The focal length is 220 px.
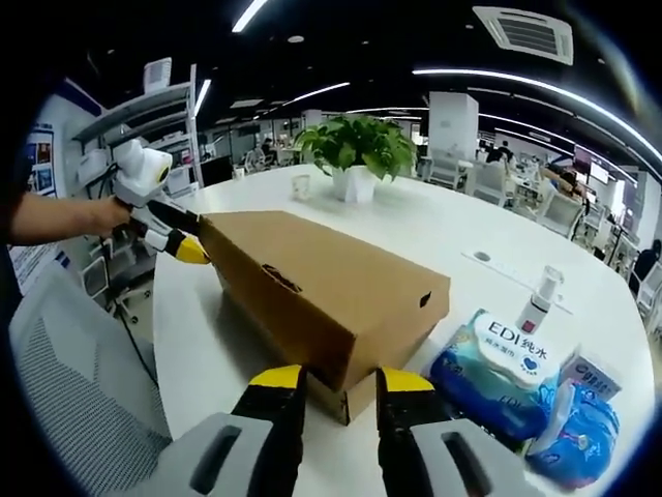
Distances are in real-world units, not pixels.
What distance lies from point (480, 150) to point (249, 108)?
665.4 cm

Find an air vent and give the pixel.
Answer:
[522,31]

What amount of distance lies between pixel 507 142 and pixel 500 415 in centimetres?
707.7

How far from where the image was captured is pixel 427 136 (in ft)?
15.046

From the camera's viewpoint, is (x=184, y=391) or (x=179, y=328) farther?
(x=179, y=328)

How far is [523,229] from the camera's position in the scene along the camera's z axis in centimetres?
57.0

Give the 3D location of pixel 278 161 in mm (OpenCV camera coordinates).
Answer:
(-1788, -3001, 5521)

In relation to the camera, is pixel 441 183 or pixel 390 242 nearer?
pixel 390 242

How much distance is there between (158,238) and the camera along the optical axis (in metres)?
0.189

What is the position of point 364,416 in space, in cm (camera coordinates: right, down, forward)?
(2.2, 14.1, 17.0)

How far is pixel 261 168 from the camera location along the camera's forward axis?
4914mm

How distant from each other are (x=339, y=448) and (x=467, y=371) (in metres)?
0.132

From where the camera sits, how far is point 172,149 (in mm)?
1656

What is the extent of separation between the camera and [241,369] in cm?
21.0

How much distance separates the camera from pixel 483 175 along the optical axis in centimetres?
205.8

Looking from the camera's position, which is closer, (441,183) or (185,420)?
(185,420)

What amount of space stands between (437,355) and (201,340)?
302mm

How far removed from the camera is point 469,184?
7.574ft
